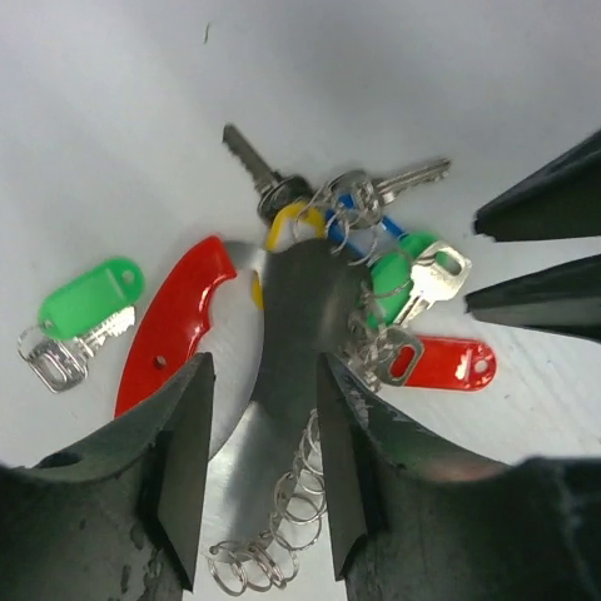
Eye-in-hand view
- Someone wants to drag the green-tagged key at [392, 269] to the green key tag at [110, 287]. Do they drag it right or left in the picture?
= left
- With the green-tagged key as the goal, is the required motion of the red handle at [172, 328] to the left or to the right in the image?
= right
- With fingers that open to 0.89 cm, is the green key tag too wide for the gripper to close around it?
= Yes
